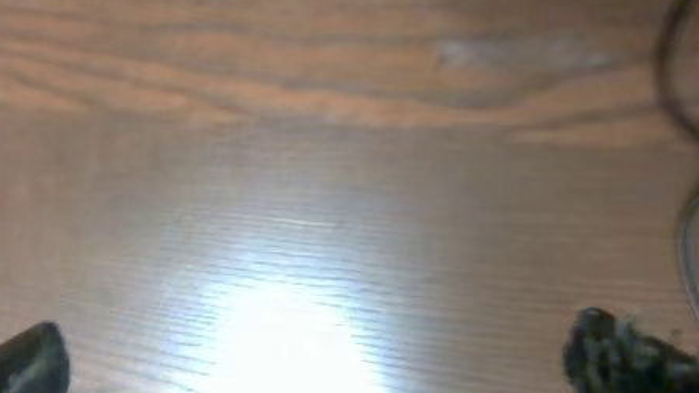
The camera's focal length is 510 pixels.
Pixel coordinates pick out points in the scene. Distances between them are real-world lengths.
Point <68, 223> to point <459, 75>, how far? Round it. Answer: Approximately 10 inches.
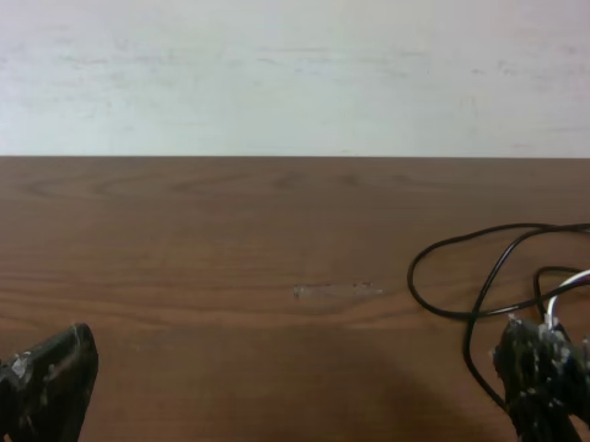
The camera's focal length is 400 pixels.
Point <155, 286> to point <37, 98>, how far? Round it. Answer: Approximately 15 inches.
